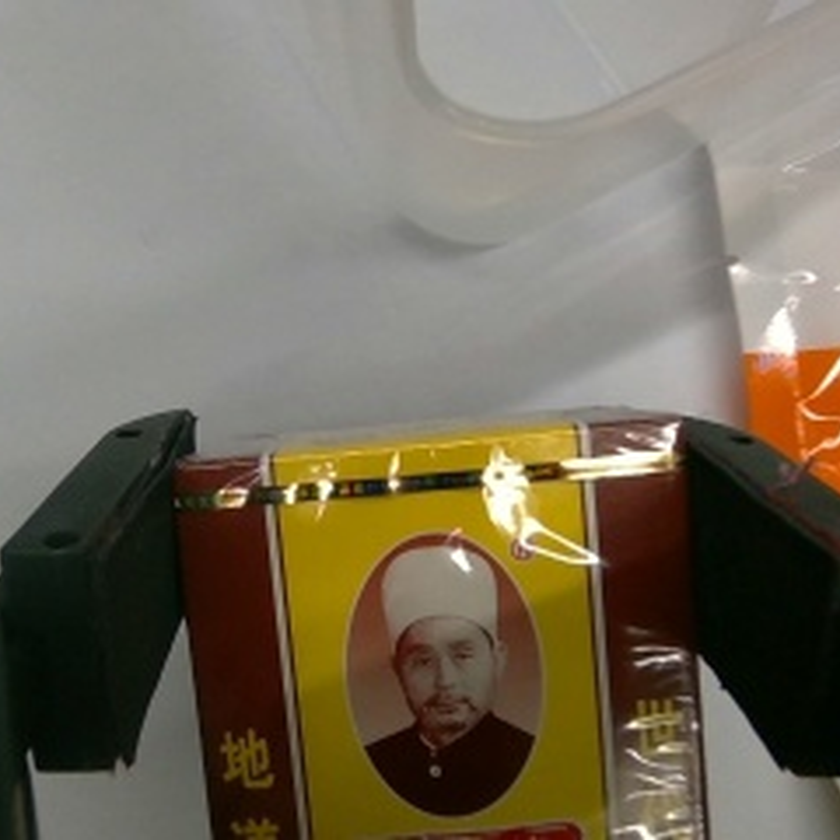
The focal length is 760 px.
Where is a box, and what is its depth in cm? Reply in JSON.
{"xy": [439, 603], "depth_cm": 8.3}
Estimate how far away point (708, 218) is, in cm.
15.9
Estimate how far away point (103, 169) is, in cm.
16.0
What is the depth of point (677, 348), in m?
0.153
